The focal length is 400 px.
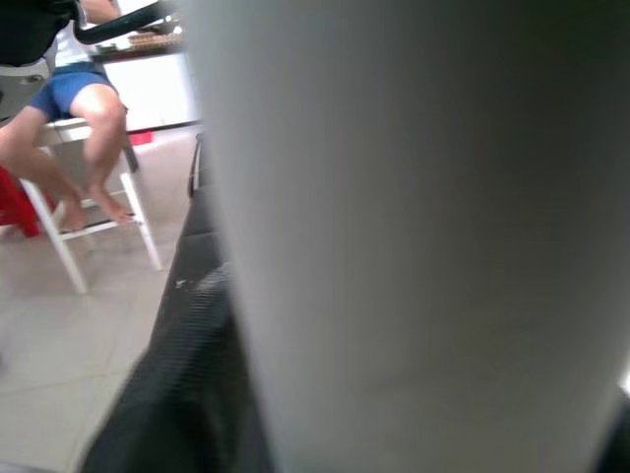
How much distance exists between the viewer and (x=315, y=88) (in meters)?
0.046

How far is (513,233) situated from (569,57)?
0.061 ft

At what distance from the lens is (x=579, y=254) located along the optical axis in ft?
0.149

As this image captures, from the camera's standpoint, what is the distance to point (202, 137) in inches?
2.09

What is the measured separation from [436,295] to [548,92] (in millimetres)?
25

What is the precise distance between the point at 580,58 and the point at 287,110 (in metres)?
0.031

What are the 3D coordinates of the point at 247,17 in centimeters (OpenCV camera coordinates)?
(-0.8, -2.4, 4.5)

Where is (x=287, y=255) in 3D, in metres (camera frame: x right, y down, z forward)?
(-0.004, 0.003, 0.051)

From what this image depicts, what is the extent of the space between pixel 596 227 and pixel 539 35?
2.1 cm

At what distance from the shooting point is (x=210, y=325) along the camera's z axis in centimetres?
5.6

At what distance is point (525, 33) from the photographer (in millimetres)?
40

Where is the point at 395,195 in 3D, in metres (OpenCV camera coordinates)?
(0.009, -0.004, 0.046)

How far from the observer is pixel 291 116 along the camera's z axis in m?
0.047

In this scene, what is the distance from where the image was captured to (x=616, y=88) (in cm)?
4.1

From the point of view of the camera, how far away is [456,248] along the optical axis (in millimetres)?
46

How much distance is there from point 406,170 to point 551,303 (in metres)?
0.023

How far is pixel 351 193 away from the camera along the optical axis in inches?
1.86

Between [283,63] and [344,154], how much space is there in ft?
0.040
